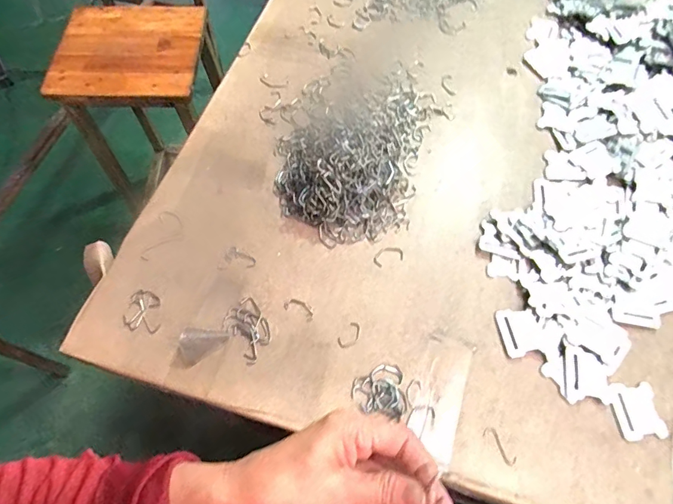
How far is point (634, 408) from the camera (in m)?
0.425
